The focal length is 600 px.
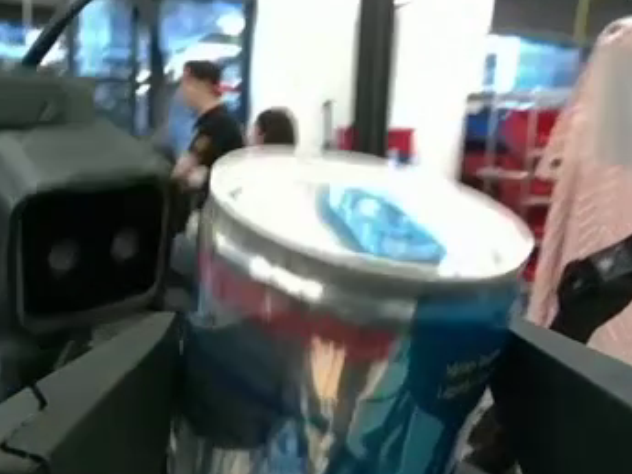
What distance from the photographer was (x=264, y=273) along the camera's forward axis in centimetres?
8.4

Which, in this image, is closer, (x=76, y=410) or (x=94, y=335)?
(x=76, y=410)

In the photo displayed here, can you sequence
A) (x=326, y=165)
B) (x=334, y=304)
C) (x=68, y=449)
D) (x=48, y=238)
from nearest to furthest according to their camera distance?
(x=68, y=449) → (x=334, y=304) → (x=326, y=165) → (x=48, y=238)

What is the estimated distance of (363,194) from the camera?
10.5 centimetres

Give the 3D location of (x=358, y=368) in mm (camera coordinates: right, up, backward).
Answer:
(6, -18, -84)

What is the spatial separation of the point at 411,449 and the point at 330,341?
0.022m

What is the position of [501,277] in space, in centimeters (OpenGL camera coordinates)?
(2.7, -0.6, -8.8)

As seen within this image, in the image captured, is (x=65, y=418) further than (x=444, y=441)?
No

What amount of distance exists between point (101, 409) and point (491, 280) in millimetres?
56

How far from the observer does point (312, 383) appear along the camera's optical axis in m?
0.085

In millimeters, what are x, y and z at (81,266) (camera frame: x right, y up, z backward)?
(-62, -8, -152)

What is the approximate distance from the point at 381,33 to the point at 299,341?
1.881 feet

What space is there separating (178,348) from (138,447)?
0.071 ft

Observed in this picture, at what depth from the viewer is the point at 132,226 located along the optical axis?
15.8 centimetres

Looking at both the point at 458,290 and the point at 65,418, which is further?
the point at 458,290

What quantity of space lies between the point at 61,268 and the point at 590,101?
1967 millimetres

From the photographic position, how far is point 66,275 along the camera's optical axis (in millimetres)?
151

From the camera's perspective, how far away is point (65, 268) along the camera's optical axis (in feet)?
0.492

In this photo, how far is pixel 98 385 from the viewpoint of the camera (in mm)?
73

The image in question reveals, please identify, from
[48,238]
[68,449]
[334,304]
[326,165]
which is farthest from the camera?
[48,238]

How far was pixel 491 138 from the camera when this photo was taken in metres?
4.113

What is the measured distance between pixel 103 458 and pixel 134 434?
10 millimetres

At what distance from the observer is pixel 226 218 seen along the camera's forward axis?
8.9cm
